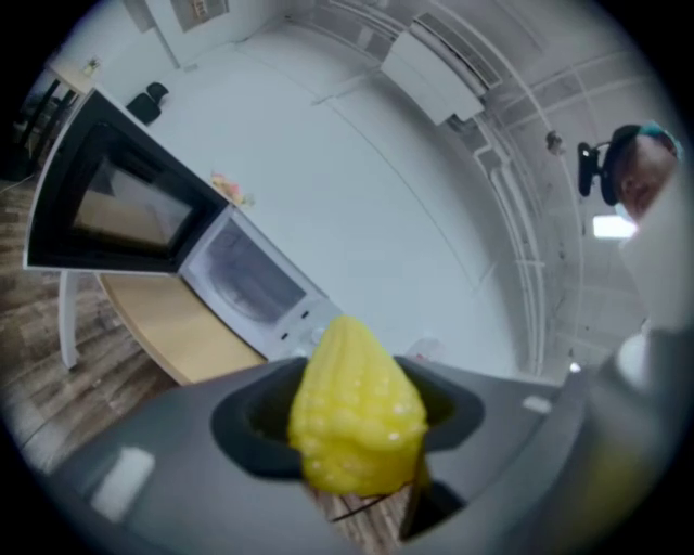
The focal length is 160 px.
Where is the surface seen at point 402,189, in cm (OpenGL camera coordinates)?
(47.8, 78.4, -132.3)

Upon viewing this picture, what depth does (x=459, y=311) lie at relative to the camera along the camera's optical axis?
5.333 feet

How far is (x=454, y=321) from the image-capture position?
162.1 centimetres

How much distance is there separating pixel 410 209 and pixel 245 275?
1377 mm

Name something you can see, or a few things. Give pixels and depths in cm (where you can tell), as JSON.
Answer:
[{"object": "corn", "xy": [358, 408]}, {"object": "microwave", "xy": [256, 281], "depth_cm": 50.6}]

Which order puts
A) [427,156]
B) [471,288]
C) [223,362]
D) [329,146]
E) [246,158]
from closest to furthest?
[223,362], [246,158], [329,146], [427,156], [471,288]

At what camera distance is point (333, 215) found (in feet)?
3.88

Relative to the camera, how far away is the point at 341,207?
1.19 metres

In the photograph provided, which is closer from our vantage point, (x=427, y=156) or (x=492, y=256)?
(x=427, y=156)

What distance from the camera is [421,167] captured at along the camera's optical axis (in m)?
1.36

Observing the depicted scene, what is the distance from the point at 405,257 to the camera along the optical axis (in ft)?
4.49

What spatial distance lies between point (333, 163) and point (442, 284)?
150.6 centimetres

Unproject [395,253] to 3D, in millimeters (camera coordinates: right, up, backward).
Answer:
(386, 197, -1340)

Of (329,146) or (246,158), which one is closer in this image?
(246,158)

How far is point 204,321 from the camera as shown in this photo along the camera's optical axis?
0.31m

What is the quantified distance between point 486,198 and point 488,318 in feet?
5.29

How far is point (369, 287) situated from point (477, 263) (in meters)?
1.43

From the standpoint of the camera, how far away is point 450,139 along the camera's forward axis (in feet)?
4.70
